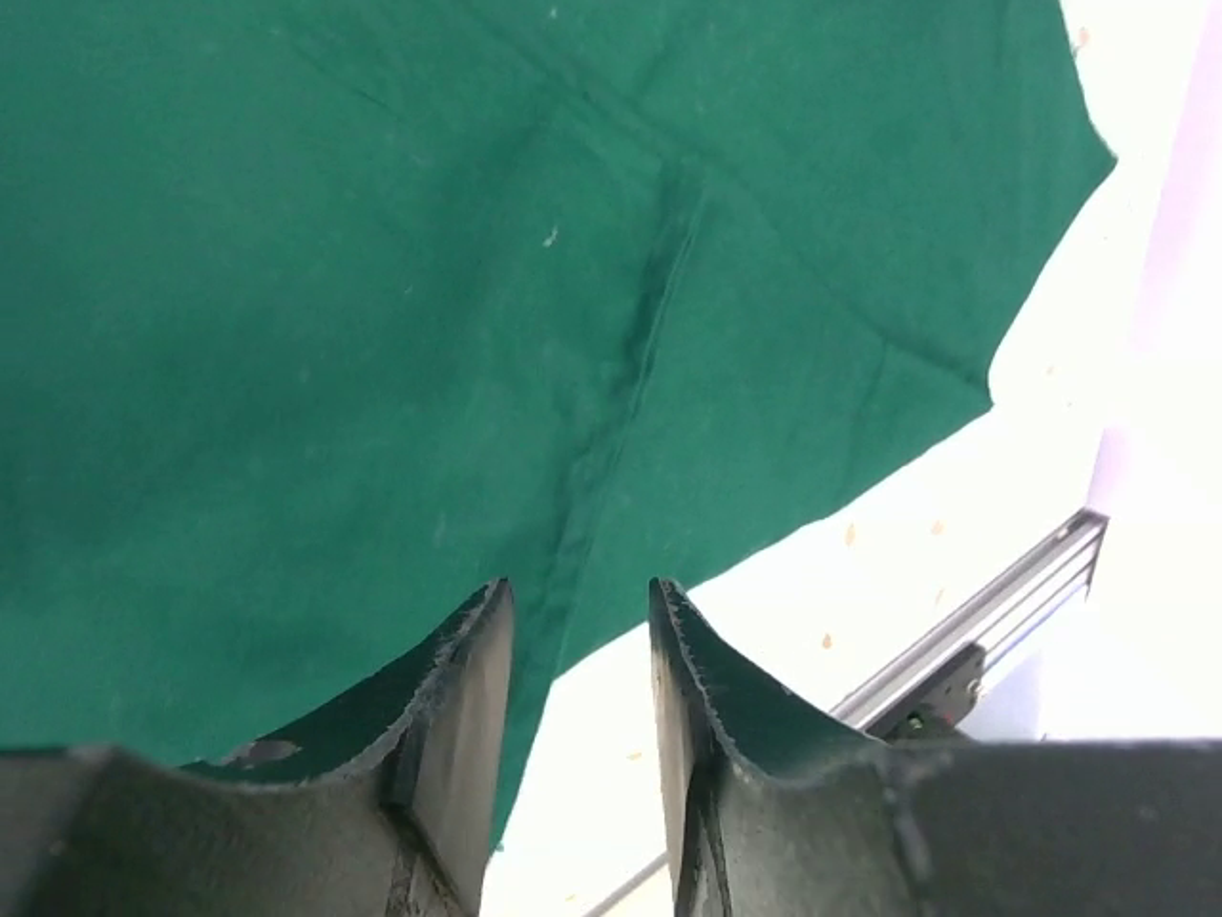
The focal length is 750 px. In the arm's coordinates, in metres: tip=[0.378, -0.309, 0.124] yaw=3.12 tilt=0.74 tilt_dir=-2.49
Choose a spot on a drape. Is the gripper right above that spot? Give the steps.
Drape: pixel (478, 287)
Where the gripper would land: (391, 431)
Offset right in the picture ≈ 0.031 m
Offset up in the picture ≈ 0.041 m
Picture right, in the arm's axes = (cos(yaw), sin(yaw)) = (cos(3.12), sin(3.12)) = (-1.000, 0.022)
Picture up, in the arm's axes = (-sin(yaw), cos(yaw)) = (-0.022, -1.000)
Move = offset right · picture right + offset up · picture up = 0.031 · (-1.000, 0.022) + 0.041 · (-0.022, -1.000) = (-0.032, -0.040) m
Goal = tip + move = (0.378, -0.309) + (-0.032, -0.040) = (0.346, -0.349) m
Distance to move = √((-0.032)² + (-0.040)²) = 0.051 m
Lined up (within 0.02 m)? 0.051 ≥ 0.02, so no
